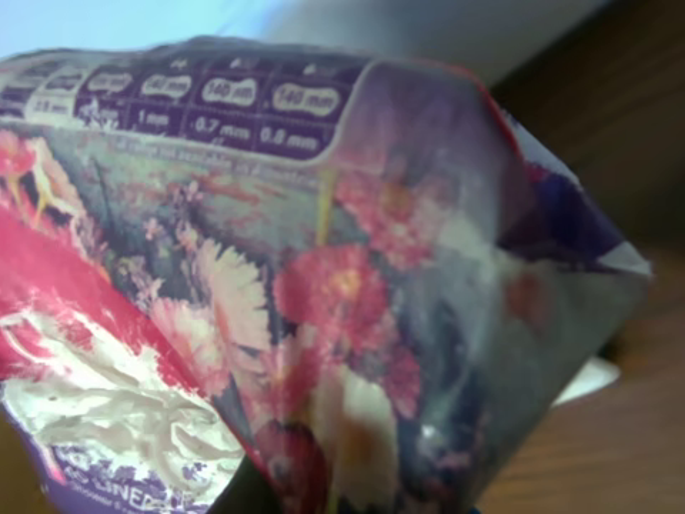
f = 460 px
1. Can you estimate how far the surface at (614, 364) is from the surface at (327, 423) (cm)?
17.0 centimetres
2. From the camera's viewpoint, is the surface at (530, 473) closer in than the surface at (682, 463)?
no
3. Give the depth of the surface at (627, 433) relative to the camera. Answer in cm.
18.4 centimetres
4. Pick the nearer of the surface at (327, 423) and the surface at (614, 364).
the surface at (327, 423)
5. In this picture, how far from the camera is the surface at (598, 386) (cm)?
19.4 centimetres
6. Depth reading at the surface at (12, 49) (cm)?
19.2 centimetres
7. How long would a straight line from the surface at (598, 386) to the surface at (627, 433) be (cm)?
1.9 centimetres
